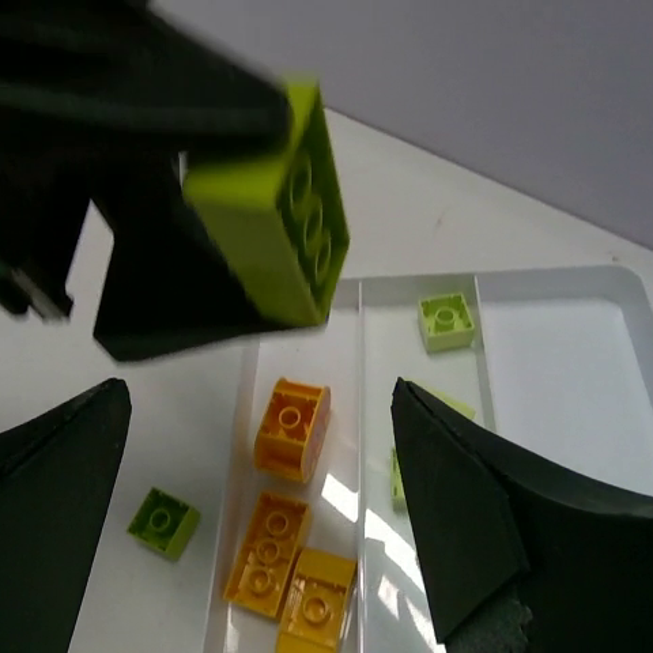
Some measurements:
In a re-render with exponential distance fog, which would show stronger contrast, the yellow-orange lego at column 276, row 533 or the lime green lego at column 271, row 210?
The lime green lego.
Printing this photo line by line beginning at the top, would the yellow-orange lego at column 276, row 533 start printing earlier than the lime green lego at column 271, row 210?
No.
